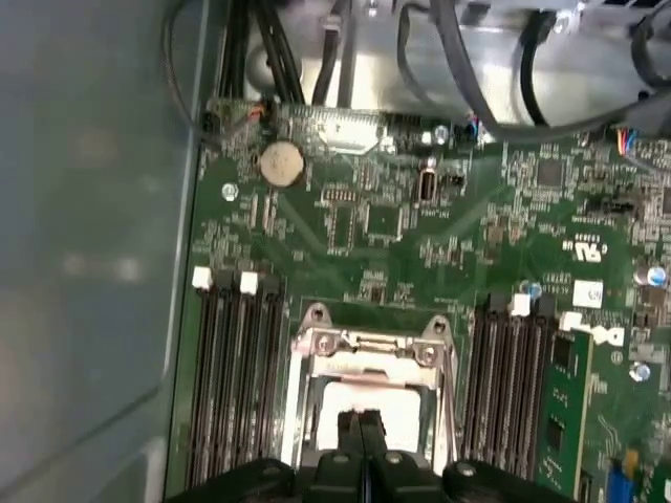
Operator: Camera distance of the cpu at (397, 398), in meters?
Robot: 0.182
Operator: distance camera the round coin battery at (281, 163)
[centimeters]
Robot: 18.7
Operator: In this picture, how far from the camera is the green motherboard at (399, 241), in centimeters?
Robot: 19.2
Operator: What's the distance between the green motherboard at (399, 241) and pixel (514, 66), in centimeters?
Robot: 10.6
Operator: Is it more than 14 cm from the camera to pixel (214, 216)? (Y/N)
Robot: Y
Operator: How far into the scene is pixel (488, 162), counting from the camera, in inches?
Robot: 7.5
